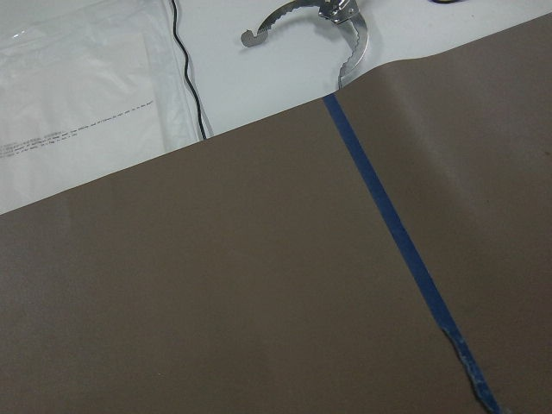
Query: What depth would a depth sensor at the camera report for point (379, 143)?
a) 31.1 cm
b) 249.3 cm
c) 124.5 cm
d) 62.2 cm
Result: a) 31.1 cm
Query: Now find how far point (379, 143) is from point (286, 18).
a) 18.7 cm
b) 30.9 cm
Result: b) 30.9 cm
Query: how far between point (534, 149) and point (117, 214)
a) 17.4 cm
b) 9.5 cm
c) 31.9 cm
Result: c) 31.9 cm
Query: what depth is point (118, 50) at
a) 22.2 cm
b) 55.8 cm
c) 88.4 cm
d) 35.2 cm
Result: b) 55.8 cm
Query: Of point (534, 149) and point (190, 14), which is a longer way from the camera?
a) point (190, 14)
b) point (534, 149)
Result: a) point (190, 14)
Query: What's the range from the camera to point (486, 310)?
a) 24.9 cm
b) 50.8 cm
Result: a) 24.9 cm
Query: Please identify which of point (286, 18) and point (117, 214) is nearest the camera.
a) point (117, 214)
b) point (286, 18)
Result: a) point (117, 214)
